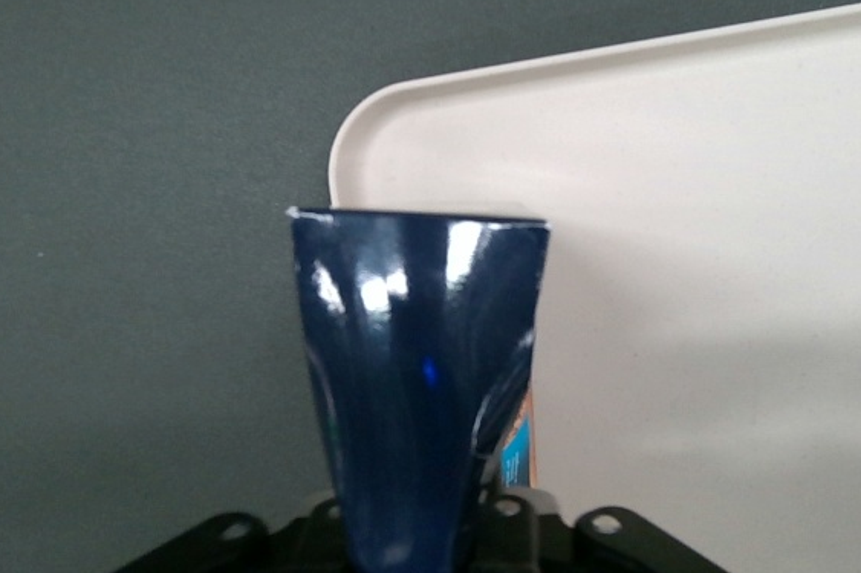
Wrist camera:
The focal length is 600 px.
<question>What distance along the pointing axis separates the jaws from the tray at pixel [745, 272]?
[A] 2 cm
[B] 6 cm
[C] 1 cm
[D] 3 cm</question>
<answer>D</answer>
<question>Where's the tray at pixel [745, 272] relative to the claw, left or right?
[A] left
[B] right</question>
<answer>B</answer>
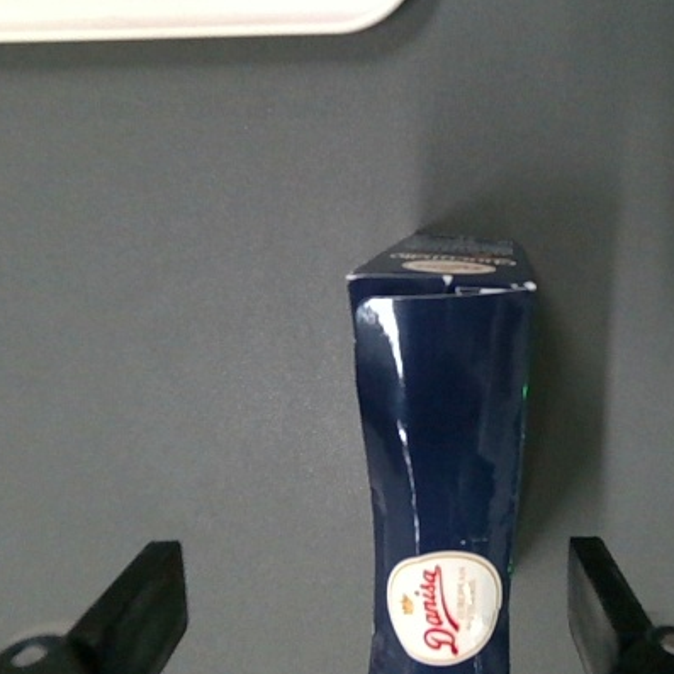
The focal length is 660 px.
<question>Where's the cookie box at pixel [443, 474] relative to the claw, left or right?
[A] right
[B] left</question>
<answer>A</answer>
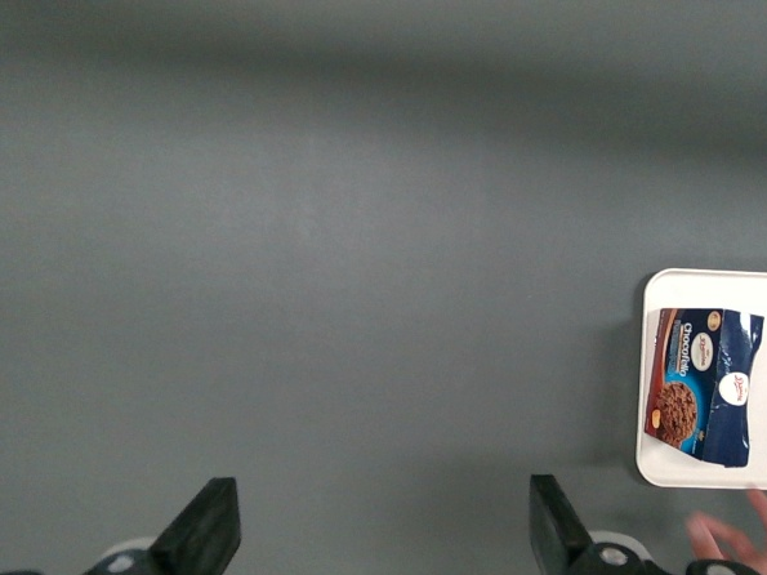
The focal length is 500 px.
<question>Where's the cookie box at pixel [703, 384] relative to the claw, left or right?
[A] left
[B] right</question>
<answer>B</answer>
